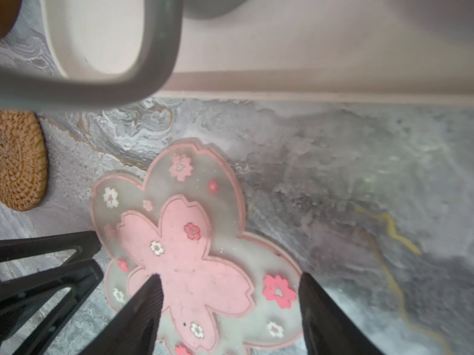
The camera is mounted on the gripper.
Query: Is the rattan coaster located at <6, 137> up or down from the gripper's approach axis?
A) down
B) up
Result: B
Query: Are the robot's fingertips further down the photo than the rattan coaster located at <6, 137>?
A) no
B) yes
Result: B
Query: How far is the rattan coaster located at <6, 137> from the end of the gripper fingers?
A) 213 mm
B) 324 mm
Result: A
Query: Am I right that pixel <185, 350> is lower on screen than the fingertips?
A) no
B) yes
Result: B
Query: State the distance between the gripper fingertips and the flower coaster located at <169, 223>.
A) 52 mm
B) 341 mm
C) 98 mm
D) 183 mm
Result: A
